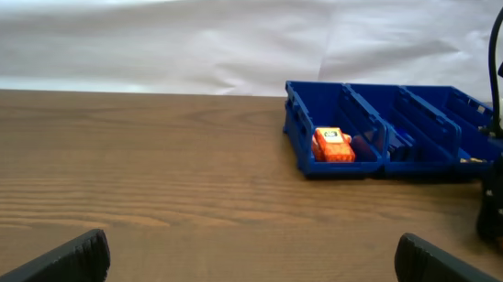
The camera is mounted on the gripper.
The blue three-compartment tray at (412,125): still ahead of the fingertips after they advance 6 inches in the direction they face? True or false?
true
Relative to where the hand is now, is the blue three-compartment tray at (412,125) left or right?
right
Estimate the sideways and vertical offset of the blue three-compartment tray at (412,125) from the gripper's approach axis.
9.2 inches to the right, 4.3 inches down
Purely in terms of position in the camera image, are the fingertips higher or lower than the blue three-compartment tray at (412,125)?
lower
